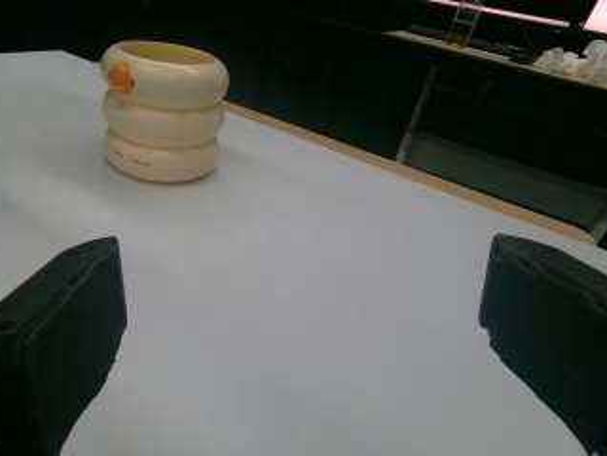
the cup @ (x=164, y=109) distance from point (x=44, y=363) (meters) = 0.283
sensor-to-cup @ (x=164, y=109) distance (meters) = 0.309
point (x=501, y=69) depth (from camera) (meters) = 1.107
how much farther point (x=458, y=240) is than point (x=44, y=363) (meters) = 0.320
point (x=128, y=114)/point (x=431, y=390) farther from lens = point (x=128, y=114)
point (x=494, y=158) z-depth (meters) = 1.711
